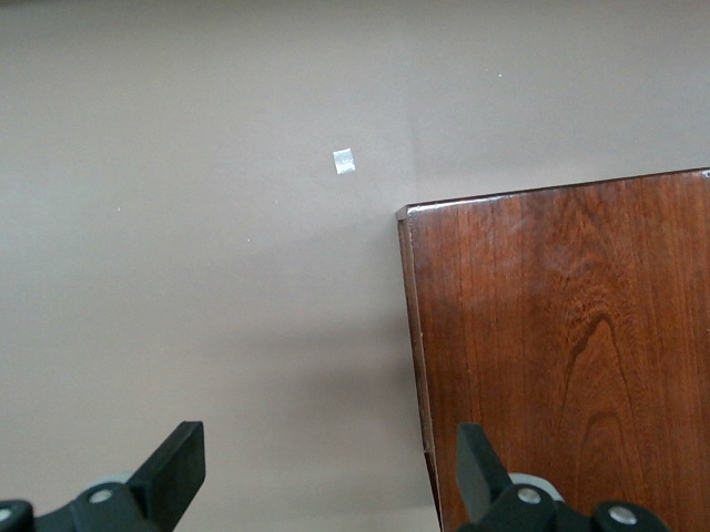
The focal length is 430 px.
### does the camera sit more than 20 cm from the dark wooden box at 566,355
yes

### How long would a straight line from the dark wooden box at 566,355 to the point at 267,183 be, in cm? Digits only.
40.8

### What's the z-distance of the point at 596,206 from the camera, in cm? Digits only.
35.9

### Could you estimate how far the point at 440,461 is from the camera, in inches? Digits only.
15.2

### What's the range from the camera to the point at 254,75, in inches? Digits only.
21.9

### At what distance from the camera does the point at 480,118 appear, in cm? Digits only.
55.4

